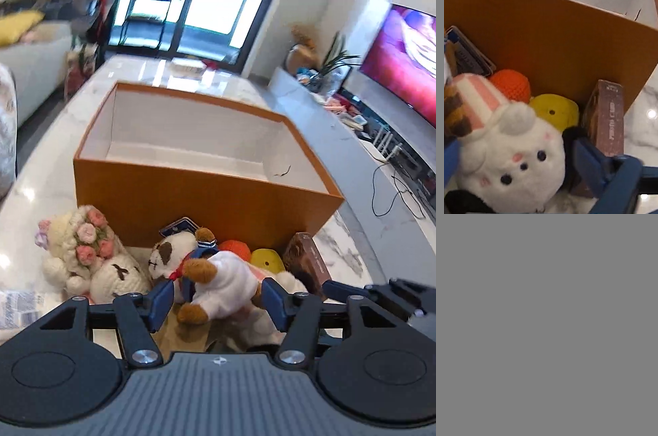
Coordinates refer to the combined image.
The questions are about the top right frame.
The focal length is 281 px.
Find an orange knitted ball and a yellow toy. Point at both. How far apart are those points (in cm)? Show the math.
Orange knitted ball: pixel (512, 85), depth ≈ 25.3 cm
Yellow toy: pixel (555, 111), depth ≈ 25.7 cm
Difference in the image plane ≈ 4.7 cm
Depth difference = 25.7 − 25.3 = 0.4 cm
Straight-line distance = √(difference in the image plane² + depth difference²) = √(4.7² + 0.4²) = 4.7 cm
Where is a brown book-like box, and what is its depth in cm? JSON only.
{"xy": [608, 116], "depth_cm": 21.4}
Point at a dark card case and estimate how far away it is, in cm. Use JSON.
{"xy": [467, 56], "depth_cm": 26.1}
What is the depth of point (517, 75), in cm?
26.0
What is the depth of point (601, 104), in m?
0.22
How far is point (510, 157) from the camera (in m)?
0.17
